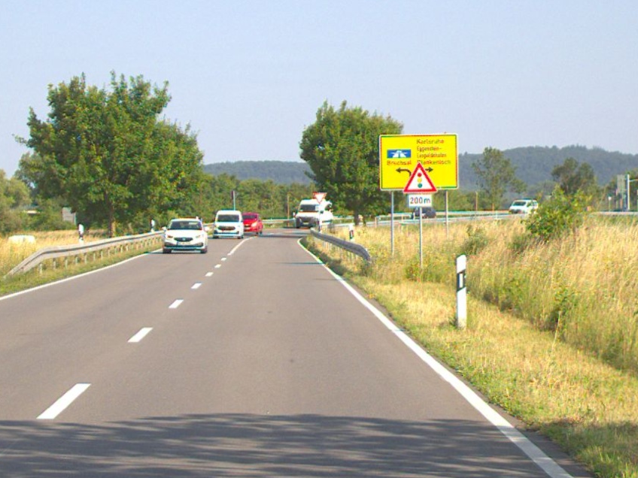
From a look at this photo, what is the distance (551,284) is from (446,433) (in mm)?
26025

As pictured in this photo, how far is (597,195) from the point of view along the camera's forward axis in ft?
171

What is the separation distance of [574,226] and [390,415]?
3277cm

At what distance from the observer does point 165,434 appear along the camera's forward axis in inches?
709

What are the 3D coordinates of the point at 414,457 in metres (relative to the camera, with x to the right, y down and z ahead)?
(0.61, 1.40, 16.59)

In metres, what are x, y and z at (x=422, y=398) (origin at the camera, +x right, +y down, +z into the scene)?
(0.87, 1.34, 21.67)

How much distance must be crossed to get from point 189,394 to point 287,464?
6.19m

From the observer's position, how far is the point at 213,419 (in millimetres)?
19376

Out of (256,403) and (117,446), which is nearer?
(117,446)

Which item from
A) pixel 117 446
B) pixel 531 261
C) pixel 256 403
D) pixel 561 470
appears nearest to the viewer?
pixel 561 470

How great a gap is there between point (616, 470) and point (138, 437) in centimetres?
390

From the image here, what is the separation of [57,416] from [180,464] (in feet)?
11.8

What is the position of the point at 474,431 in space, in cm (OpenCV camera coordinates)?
(111, 138, 1848)

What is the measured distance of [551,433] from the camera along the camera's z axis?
18231mm

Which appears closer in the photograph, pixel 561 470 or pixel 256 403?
pixel 561 470

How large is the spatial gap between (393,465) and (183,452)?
1600 mm

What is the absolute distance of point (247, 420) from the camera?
63.4 feet

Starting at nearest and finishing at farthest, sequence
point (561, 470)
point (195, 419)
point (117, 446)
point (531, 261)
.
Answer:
point (561, 470)
point (117, 446)
point (195, 419)
point (531, 261)

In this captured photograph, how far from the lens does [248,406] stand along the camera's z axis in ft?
67.4

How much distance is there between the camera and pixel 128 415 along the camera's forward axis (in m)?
19.6

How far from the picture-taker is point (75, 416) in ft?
64.0

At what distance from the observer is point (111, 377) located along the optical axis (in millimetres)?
24418

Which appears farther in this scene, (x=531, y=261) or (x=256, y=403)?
(x=531, y=261)
